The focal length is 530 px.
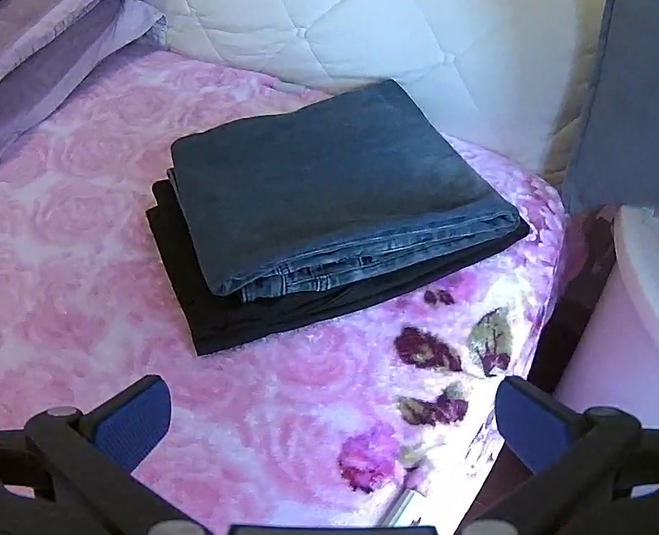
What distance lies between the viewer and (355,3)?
27.07 inches

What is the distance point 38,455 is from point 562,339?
1.00m

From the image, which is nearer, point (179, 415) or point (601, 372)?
point (179, 415)

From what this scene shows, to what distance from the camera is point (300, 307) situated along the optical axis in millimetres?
495

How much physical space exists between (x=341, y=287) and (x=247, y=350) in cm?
10.8

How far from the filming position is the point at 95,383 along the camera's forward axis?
0.45 meters

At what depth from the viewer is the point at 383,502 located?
1.324 feet

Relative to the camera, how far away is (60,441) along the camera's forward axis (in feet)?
0.27

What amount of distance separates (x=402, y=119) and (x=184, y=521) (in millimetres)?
638

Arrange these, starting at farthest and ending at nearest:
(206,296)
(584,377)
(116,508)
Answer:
(584,377), (206,296), (116,508)

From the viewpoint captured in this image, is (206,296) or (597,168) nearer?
(206,296)

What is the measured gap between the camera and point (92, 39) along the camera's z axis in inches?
30.60

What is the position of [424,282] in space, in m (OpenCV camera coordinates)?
(0.096, 0.016, 0.531)

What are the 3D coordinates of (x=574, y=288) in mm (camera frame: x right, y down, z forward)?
(439, 40, 880)

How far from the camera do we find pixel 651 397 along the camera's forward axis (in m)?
0.56

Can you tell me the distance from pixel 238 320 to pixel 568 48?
520 mm

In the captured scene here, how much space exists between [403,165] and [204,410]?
1.117ft

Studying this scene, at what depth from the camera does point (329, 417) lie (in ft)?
1.44

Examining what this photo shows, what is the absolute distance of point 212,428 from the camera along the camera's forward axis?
0.42 m

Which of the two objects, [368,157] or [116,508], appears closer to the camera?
[116,508]

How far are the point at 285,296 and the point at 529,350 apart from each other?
27.4 cm

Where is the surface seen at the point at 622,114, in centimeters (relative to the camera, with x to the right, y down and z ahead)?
(36.2, -18.6, 56.2)

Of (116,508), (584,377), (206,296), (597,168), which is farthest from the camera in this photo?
(584,377)
